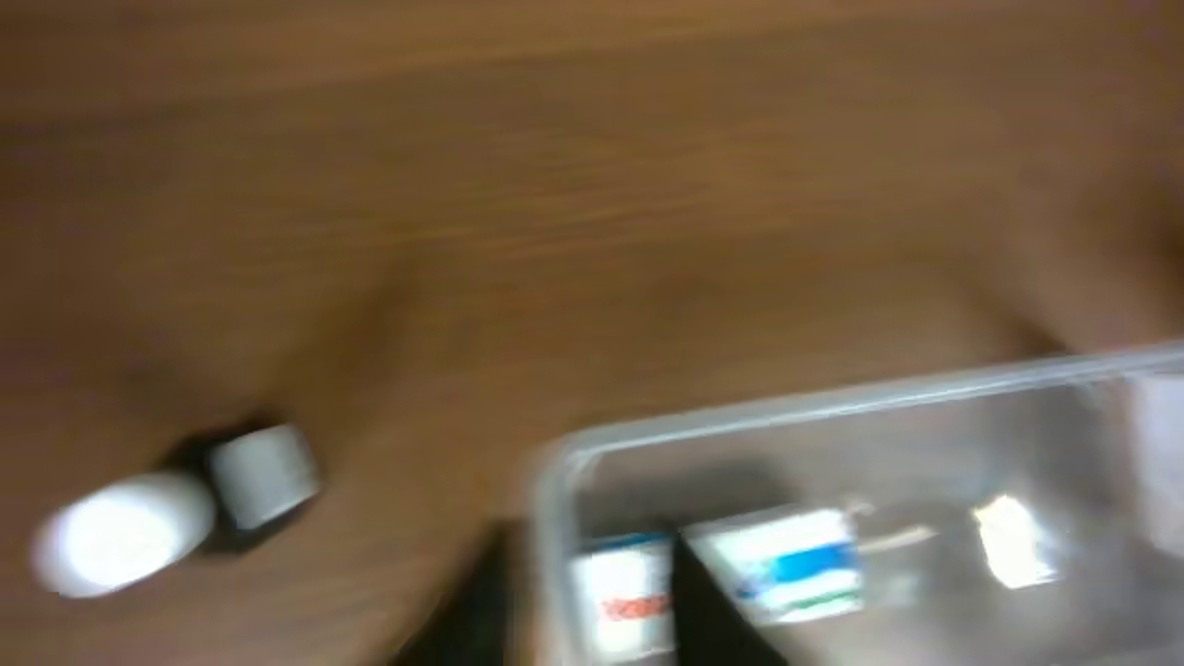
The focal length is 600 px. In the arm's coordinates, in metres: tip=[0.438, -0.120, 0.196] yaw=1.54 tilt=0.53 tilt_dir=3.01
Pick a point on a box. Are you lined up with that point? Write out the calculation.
Box: pixel (787, 567)
Going straight down, the gripper lands at: (565, 430)
Offset right in the picture ≈ 0.100 m
Offset up in the picture ≈ -0.057 m
Picture right, in the arm's axes = (cos(yaw), sin(yaw)) = (cos(1.54), sin(1.54)) = (0.031, 1.000)
Picture up, in the arm's axes = (-sin(yaw), cos(yaw)) = (-1.000, 0.031)
Move = offset right × picture right + offset up × picture up = 0.100 × (0.031, 1.000) + (-0.057) × (-1.000, 0.031) = (0.060, 0.098) m
New position = tip + move = (0.438, -0.120) + (0.060, 0.098) = (0.498, -0.022) m
Distance to move = √(0.060² + 0.098²) = 0.115 m
Lined up (within 0.02 m)? 0.115 ≥ 0.02, so no
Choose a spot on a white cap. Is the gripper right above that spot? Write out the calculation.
White cap: pixel (165, 518)
Going straight down, the gripper lands at: (565, 430)
Offset right in the picture ≈ -0.122 m
Offset up in the picture ≈ -0.019 m
Picture right, in the arm's axes = (cos(yaw), sin(yaw)) = (cos(1.54), sin(1.54)) = (0.031, 1.000)
Picture up, in the arm's axes = (-sin(yaw), cos(yaw)) = (-1.000, 0.031)
Move = offset right × picture right + offset up × picture up = -0.122 × (0.031, 1.000) + (-0.019) × (-1.000, 0.031) = (0.015, -0.123) m
New position = tip + move = (0.438, -0.120) + (0.015, -0.123) = (0.453, -0.243) m
Distance to move = √(0.015² + (-0.123)²) = 0.124 m
Lined up (within 0.02 m)? 0.124 ≥ 0.02, so no
